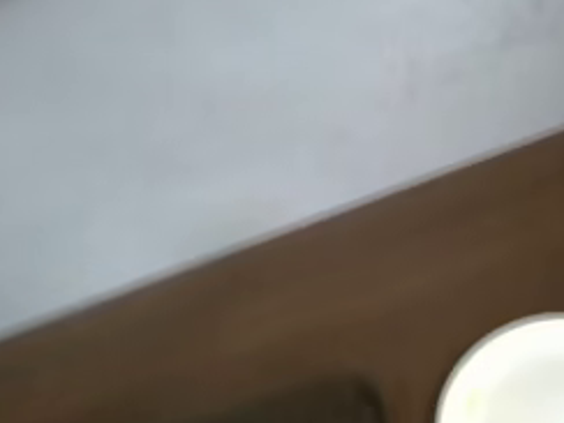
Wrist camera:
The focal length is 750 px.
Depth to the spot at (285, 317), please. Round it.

79 cm.

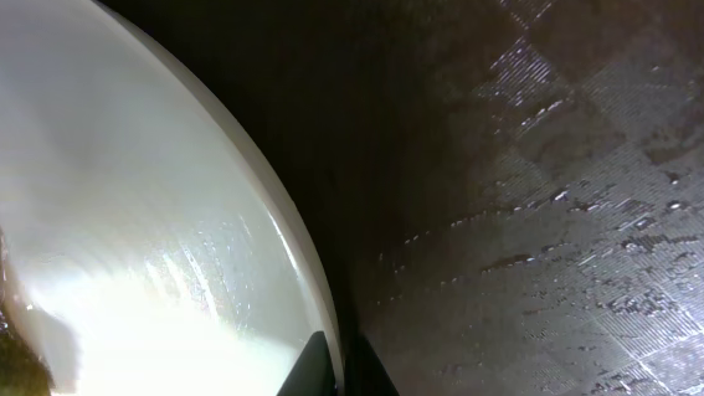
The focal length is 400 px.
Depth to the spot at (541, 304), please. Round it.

9 cm.

